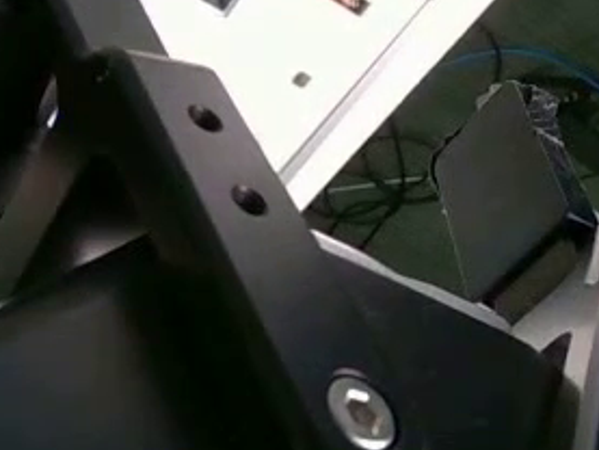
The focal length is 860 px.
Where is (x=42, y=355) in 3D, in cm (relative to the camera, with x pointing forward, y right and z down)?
(6.9, -2.1, 1.1)

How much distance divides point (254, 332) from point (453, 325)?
0.034m

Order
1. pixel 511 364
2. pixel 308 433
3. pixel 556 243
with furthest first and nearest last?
pixel 556 243 > pixel 511 364 > pixel 308 433

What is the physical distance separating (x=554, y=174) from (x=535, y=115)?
0.020 meters

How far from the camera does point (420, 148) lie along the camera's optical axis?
1.400m

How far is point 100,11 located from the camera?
10.0 centimetres

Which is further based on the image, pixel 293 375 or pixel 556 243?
pixel 556 243

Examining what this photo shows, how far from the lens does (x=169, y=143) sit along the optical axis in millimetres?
83

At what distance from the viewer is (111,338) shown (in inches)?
2.90

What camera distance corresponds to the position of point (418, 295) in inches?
3.95

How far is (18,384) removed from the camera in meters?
0.066

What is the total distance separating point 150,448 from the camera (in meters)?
0.068

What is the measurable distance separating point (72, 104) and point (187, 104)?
0.014 meters

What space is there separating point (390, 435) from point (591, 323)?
0.043m

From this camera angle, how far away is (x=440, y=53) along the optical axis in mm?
347

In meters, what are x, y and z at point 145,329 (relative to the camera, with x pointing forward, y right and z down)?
(0.076, -0.014, 0.009)

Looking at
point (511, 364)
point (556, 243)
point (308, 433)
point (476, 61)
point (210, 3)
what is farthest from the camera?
point (476, 61)

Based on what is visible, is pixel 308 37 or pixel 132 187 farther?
pixel 308 37

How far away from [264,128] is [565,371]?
28.2cm

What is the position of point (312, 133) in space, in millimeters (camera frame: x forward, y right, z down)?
(380, 5, -41)

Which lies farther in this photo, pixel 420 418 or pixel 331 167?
pixel 331 167

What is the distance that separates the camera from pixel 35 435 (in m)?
0.064

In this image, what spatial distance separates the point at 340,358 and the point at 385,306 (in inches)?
0.85
